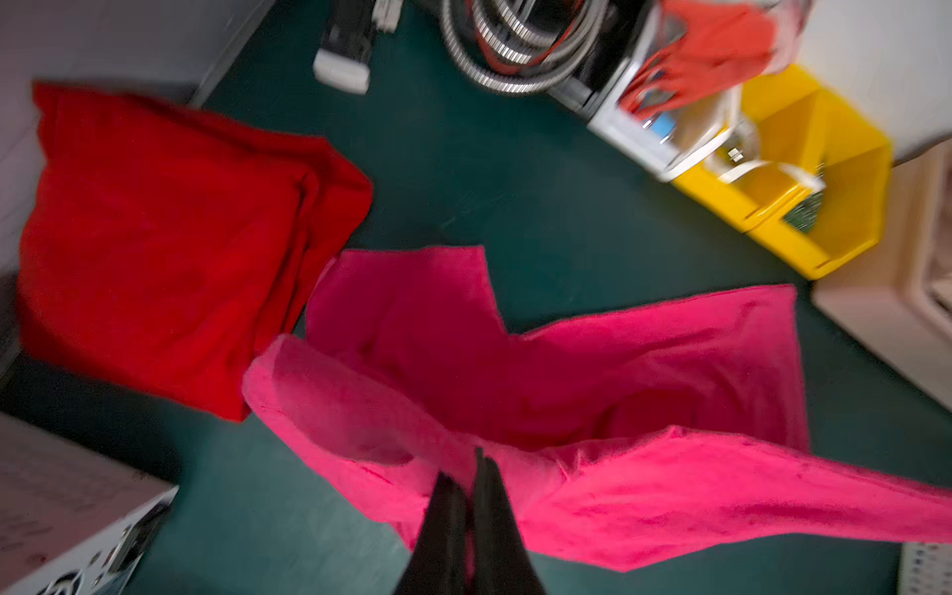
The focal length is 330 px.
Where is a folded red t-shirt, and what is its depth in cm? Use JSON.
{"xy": [154, 248], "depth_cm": 26.3}
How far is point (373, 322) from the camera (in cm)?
32.0
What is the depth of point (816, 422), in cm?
42.9
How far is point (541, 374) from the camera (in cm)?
35.0
